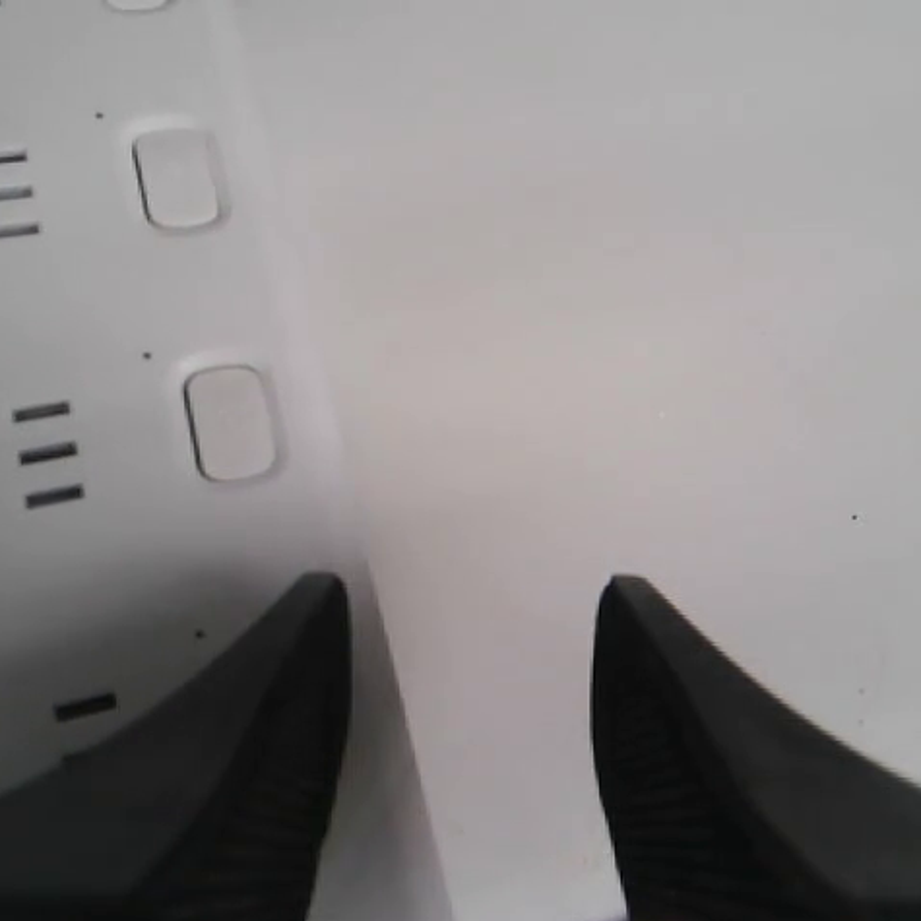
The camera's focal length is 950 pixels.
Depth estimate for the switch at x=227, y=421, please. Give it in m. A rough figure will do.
0.15 m.
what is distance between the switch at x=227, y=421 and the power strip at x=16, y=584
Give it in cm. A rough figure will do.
4 cm.
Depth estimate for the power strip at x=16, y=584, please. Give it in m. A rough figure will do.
0.13 m.
